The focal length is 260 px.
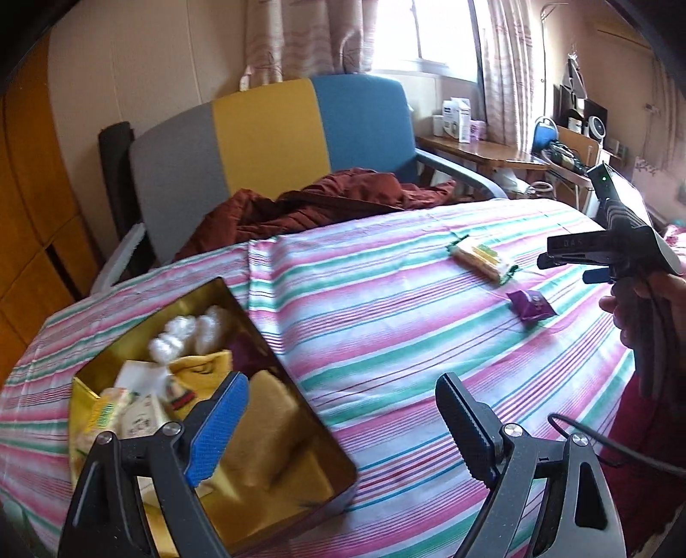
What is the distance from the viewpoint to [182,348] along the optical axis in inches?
10.45

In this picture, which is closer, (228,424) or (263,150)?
(228,424)

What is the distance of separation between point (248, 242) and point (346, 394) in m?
0.351

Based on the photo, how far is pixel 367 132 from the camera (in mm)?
845

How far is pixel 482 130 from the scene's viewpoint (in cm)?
113.0

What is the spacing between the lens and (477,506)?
0.454 ft

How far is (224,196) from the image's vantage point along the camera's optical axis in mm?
832

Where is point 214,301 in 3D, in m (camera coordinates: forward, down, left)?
(0.314, 0.001, 0.165)

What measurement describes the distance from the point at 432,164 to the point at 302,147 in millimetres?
492

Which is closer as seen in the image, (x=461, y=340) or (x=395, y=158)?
(x=461, y=340)

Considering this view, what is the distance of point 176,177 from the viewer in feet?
2.445

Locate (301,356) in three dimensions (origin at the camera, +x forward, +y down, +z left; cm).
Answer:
(27.3, 5.9, 4.2)

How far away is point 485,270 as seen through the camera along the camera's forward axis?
34.1 cm

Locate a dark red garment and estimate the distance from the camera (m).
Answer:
(326,206), 0.556 m

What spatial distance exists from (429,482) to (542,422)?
5.00 inches

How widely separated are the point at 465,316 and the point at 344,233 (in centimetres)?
25.5

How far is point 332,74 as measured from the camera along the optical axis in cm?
79.5

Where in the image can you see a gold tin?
[326, 447]

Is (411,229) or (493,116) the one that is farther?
(493,116)
